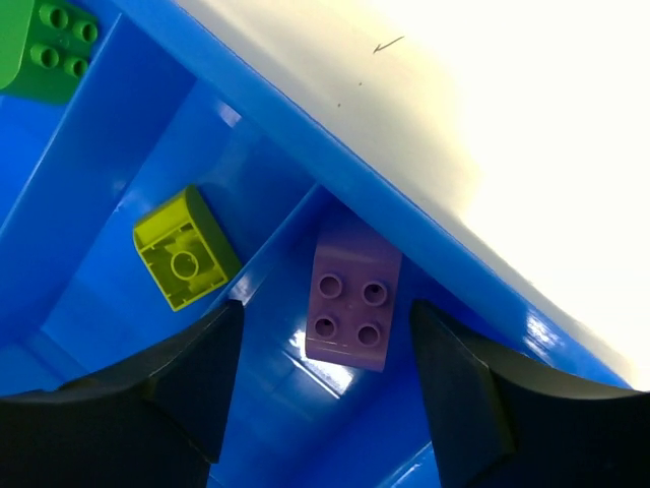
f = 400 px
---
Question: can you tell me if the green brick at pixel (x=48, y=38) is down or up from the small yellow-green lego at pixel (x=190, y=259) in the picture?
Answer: up

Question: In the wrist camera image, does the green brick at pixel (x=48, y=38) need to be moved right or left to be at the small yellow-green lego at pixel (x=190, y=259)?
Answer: right

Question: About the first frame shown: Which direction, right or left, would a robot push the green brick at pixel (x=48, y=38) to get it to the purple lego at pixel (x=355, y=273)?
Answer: right

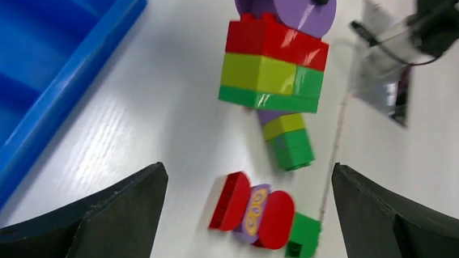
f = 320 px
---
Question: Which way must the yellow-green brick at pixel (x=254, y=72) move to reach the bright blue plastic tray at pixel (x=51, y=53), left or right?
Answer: left

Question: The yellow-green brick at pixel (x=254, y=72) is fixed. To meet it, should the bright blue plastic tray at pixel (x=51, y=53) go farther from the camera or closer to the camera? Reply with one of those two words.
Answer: closer

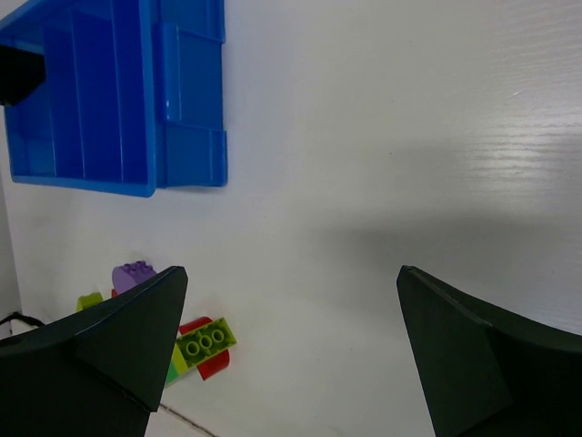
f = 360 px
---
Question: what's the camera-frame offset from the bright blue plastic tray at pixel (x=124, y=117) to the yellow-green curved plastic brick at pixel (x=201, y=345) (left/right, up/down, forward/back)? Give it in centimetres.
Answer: right 7.6 cm, then down 22.4 cm, then forward 0.2 cm

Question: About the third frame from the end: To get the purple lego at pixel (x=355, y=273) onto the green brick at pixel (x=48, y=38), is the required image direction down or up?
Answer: up

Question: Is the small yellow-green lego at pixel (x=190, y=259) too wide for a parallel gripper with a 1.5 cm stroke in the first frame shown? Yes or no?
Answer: yes

